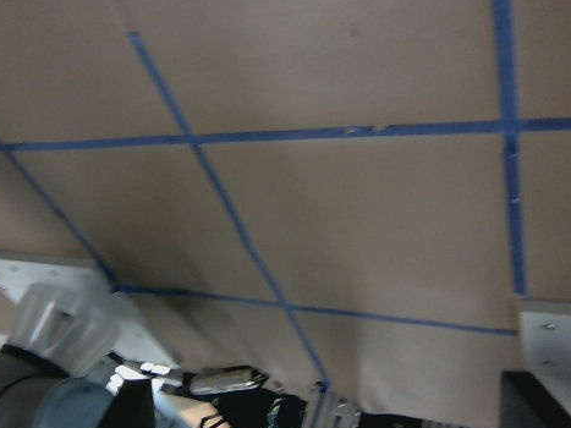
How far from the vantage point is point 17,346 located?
2.471 ft

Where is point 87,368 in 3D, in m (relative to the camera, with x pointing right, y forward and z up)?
(-0.272, 0.791, -0.212)

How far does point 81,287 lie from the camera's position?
2.509 ft

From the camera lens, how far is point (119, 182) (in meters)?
0.553

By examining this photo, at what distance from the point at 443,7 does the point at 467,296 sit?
11.12 inches

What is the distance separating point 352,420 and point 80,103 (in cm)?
54.6

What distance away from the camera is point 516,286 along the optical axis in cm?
47.4

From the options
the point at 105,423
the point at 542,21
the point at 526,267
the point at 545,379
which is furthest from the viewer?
the point at 545,379

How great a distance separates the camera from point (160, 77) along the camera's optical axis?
16.57 inches

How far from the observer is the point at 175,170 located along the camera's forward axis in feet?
1.662

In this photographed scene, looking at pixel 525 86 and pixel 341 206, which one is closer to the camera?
pixel 525 86

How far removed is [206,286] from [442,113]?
1.276 feet

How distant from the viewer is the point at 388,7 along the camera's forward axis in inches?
12.48

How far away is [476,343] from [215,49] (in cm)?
37.9

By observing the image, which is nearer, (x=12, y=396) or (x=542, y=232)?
(x=542, y=232)

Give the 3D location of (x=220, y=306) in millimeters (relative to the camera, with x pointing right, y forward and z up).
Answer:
(-78, 691, -111)

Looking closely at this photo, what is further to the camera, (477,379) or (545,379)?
(477,379)

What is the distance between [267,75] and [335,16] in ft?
0.235

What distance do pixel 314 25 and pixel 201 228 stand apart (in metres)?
0.280

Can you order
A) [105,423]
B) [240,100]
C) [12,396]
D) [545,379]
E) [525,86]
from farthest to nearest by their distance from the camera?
[12,396] → [545,379] → [240,100] → [525,86] → [105,423]

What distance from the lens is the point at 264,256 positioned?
569 millimetres

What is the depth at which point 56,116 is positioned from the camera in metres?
0.504

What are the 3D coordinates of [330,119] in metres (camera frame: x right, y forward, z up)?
(0.032, 0.398, 0.067)
